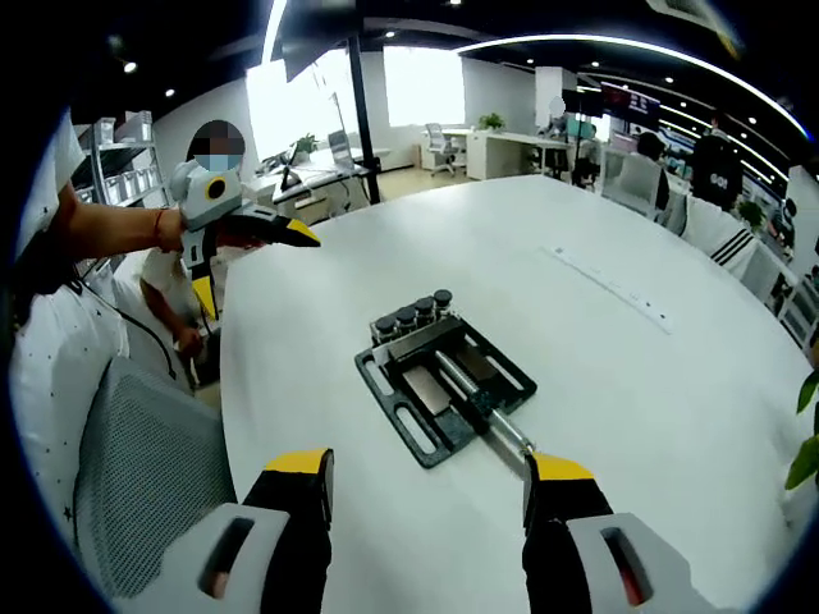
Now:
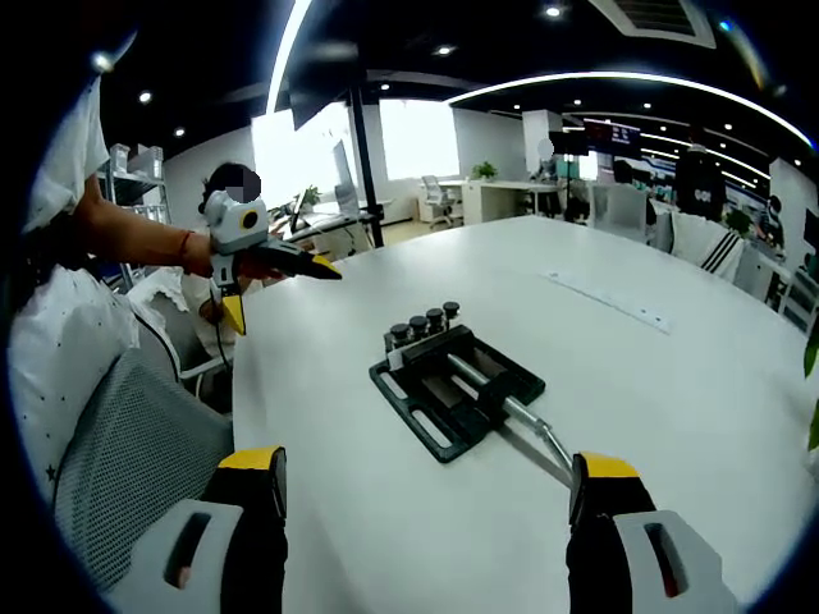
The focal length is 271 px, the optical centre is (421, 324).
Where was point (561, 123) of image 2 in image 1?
[575, 82]
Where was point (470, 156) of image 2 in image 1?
[477, 106]
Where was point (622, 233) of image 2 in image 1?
[631, 204]
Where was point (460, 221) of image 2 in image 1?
[462, 171]
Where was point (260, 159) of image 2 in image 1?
[254, 109]
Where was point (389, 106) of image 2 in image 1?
[394, 53]
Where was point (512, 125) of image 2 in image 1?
[524, 79]
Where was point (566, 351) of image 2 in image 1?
[563, 347]
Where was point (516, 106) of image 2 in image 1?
[529, 61]
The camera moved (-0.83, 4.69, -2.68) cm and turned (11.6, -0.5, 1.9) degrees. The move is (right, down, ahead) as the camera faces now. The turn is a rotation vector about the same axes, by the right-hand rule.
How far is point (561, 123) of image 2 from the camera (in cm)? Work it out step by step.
Match in image 1: (575, 82)
Lens distortion: too large to triangulate
Depth by eye: about 395.0 cm
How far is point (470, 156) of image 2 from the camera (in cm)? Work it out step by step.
Match in image 1: (477, 106)
Lens distortion: too large to triangulate
Depth by eye: about 475.7 cm
